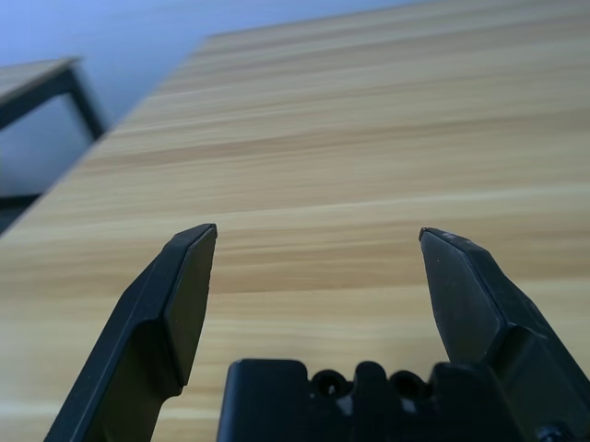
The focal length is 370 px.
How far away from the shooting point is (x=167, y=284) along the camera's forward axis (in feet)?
0.263

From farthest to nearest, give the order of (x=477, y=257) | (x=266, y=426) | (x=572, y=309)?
1. (x=572, y=309)
2. (x=477, y=257)
3. (x=266, y=426)

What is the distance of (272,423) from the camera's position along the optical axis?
0.055 m

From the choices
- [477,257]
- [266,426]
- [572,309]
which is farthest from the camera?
[572,309]

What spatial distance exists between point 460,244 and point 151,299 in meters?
0.081

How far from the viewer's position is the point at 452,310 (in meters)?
0.098

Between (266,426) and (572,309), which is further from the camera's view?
(572,309)

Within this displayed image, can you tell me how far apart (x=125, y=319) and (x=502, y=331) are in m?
0.077

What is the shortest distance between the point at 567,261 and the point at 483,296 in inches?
7.30

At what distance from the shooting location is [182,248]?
94 mm

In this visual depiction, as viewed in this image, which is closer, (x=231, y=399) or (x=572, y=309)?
(x=231, y=399)

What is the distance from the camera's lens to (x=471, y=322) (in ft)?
0.287

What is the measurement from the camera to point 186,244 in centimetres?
9.5

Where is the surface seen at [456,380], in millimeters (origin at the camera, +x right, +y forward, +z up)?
(28, 63, -27)

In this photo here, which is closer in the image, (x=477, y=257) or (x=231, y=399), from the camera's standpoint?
(x=231, y=399)

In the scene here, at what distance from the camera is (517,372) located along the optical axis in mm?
77

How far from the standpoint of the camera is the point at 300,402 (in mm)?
57

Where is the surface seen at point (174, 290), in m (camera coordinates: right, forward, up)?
(-0.026, 0.079, -0.015)

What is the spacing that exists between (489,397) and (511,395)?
25 millimetres

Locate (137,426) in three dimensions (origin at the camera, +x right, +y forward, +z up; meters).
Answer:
(-0.030, 0.069, -0.039)

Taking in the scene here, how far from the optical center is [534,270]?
0.219 metres
